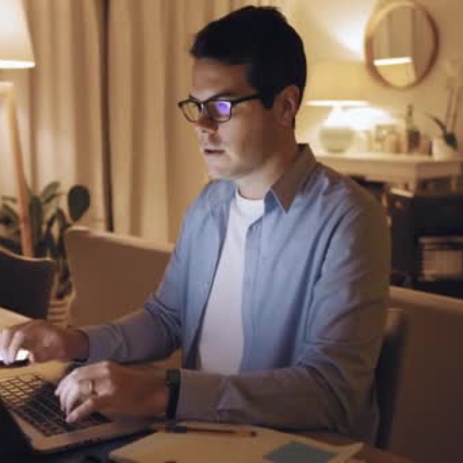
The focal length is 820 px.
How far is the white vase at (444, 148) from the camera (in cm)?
479.7
